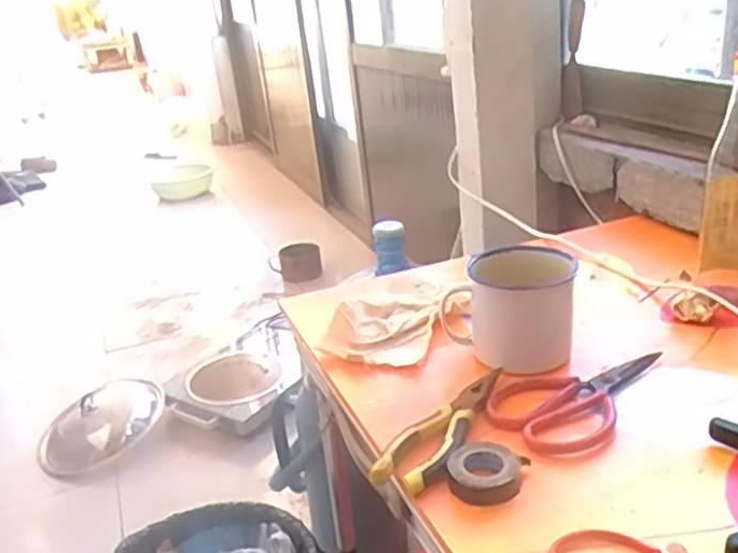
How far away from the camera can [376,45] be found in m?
1.88

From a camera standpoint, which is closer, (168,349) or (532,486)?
(532,486)

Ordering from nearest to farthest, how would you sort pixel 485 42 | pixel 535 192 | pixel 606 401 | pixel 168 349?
1. pixel 606 401
2. pixel 485 42
3. pixel 535 192
4. pixel 168 349

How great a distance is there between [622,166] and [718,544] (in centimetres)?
63.4

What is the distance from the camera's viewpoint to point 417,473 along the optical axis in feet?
1.81

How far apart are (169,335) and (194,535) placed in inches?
43.93

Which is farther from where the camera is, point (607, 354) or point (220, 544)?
point (220, 544)

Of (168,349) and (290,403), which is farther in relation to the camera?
(168,349)

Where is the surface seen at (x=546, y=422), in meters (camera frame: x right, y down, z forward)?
(0.152, 0.124, 0.617)

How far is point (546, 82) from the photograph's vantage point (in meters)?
1.14

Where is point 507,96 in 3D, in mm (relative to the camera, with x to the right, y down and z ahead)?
(215, -278, 1129)

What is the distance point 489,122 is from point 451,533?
2.555ft

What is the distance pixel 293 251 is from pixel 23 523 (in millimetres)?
1057

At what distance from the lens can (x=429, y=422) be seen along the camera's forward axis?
2.036 feet

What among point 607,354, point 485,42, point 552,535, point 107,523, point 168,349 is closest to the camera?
point 552,535

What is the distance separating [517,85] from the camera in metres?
1.11

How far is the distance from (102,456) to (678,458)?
129.5cm

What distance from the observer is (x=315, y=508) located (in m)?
1.12

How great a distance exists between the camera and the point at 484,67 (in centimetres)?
110.6

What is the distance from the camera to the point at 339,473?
98.7 centimetres

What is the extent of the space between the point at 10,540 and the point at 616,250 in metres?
1.26

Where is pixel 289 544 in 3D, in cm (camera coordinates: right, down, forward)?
(-10.5, 35.3, 95.5)

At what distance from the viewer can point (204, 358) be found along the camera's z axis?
6.253 feet
